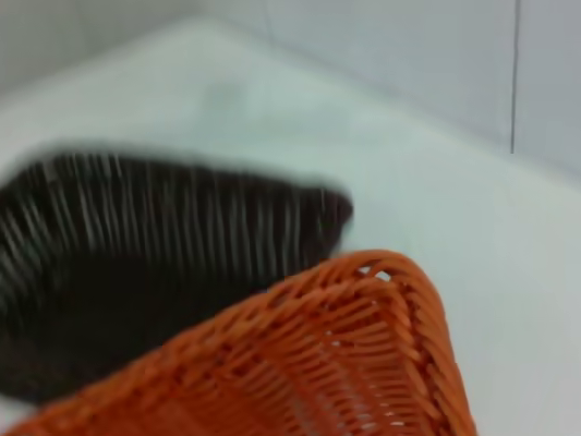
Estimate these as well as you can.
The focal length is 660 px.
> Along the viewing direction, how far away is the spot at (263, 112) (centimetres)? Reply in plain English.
Relative to the camera, the spot at (263, 112) sits at a depth of 75.9 centimetres.
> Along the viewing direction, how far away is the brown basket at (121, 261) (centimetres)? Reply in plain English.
Relative to the camera, the brown basket at (121, 261) sits at a depth of 58.4 centimetres.
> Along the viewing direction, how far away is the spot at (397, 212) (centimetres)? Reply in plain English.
Relative to the camera, the spot at (397, 212) sits at a depth of 59.1 centimetres.
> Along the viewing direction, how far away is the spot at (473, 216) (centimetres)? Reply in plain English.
Relative to the camera, the spot at (473, 216) sits at a depth of 57.3 centimetres.
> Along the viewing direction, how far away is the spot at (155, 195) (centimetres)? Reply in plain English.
Relative to the camera, the spot at (155, 195) sits at a depth of 56.7 centimetres.
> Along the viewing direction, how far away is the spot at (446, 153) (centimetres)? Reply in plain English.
Relative to the camera, the spot at (446, 153) sits at a depth of 64.9 centimetres.
